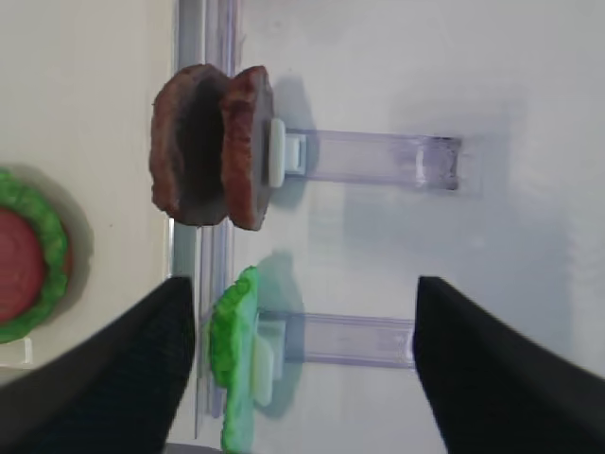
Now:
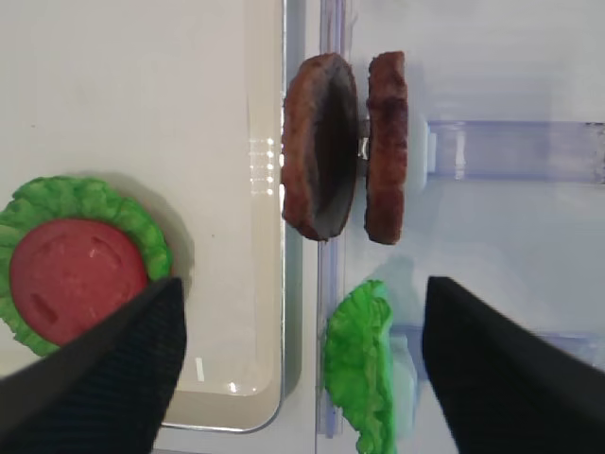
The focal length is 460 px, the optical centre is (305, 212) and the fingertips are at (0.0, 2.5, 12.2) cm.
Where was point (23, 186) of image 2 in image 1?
out of view
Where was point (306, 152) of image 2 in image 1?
[169, 144]
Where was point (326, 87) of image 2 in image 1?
[193, 91]
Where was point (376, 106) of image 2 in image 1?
[226, 107]
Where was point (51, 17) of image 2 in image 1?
out of view
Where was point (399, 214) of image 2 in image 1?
[248, 199]
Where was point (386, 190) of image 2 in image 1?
[234, 177]
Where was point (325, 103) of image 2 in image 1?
[191, 105]
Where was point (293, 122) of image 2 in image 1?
[158, 117]
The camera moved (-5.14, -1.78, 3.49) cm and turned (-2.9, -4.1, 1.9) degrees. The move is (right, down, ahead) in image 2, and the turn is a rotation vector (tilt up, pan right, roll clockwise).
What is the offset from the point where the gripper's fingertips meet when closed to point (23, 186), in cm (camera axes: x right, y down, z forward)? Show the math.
In image 1: out of view, so can't triangulate
Estimated depth ≈ 28.1 cm
Right of the camera ≈ -17.0 cm
Down from the camera ≈ -1.5 cm
Offset = (right, down, depth) - fingertips = (-17.0, -1.5, 28.1) - (0.0, 2.5, 12.2) = (-17.0, -4.0, 15.9) cm
Between the fingers? no
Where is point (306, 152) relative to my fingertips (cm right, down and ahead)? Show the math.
In image 1: (169, 144)
Lens distortion: small
With the camera's turn undone = (169, 144) rotated by (2.9, 4.1, -1.9) degrees = (201, 125)
Disparity in x = 201 - 306 = -105 px
Pixels from centre = 201 - 305 = -104 px
Depth = (focal length · move right - pixels from centre · move ahead) / disparity = (460 · (-5.14) - (-104) · 3.49) / (-105) = (-2364.4 - (-362.96)) / (-105) = -2001.44 / (-105) = 19.1 cm
Right of the camera = (x - centre x) · depth / focal length = (306 - 305) · 19.1 / 460 = 0.0 cm
Down from the camera = (y - centre y) · depth / focal length = (152 - 212) · 19.1 / 460 = -2.5 cm
Offset = (right, down, depth) - fingertips = (0.0, -2.5, 19.1) - (0.0, 2.5, 12.2) = (0.0, -5.0, 6.9) cm
Between the fingers? no
